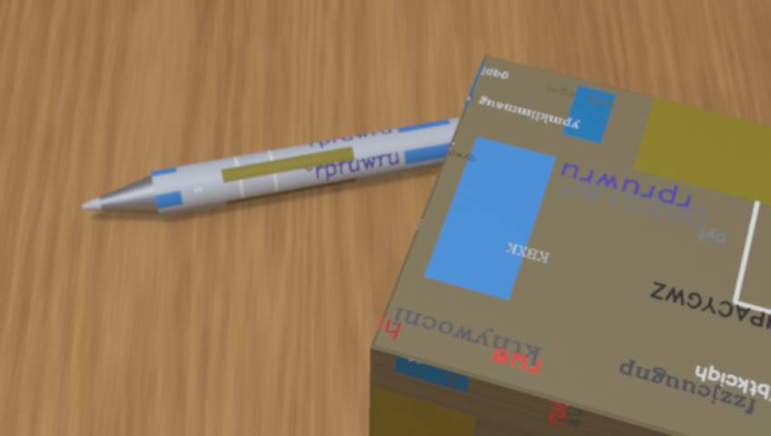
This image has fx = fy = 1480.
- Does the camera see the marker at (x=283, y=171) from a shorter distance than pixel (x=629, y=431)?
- No
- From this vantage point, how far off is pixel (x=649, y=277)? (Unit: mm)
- Looking through the camera, pixel (x=649, y=277) is about 359 millimetres away.
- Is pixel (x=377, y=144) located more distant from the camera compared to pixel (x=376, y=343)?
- Yes
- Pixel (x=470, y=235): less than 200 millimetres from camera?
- No
